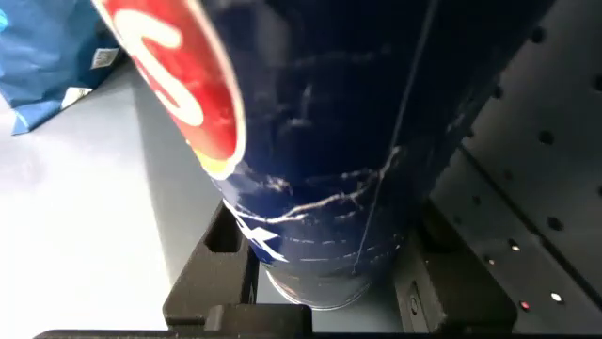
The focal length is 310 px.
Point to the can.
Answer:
[320,141]

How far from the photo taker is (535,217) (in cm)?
12.7

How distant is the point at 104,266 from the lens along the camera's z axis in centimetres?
20.1

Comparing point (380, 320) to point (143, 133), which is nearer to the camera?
point (380, 320)

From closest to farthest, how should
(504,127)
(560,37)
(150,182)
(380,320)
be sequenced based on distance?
(560,37) → (504,127) → (380,320) → (150,182)

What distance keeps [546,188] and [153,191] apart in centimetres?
23.4

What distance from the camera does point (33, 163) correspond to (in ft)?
0.813

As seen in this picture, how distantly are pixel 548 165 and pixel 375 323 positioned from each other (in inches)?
4.80

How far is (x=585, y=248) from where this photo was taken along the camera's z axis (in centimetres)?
11.5

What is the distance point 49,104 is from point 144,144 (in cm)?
9.0

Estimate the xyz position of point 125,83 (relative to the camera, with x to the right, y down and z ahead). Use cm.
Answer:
(-16.5, -7.9, 28.9)

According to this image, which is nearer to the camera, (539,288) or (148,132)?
(539,288)

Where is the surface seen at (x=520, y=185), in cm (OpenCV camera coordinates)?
(9.1, 0.7, 12.8)

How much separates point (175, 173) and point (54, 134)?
121 millimetres

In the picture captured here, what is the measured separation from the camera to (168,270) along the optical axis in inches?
7.80

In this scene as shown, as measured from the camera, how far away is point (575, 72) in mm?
95

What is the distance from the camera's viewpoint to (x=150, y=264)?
0.201 meters

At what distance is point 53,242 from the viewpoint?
211mm
